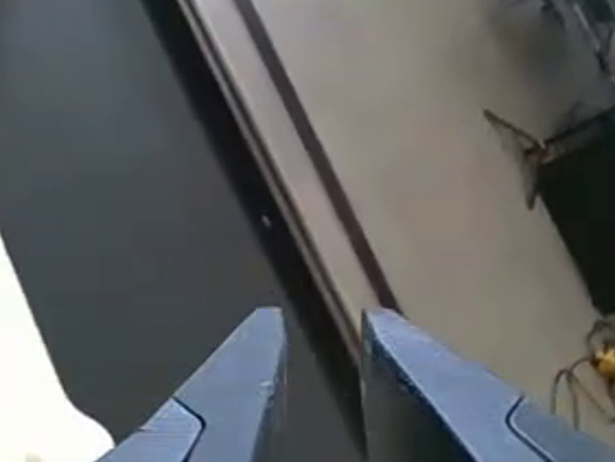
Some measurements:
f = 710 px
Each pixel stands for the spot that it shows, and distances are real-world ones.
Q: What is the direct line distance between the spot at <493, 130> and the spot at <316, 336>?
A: 7 feet
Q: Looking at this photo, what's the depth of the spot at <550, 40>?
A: 11 feet
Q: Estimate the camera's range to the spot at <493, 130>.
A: 9 feet
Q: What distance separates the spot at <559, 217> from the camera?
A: 9 feet
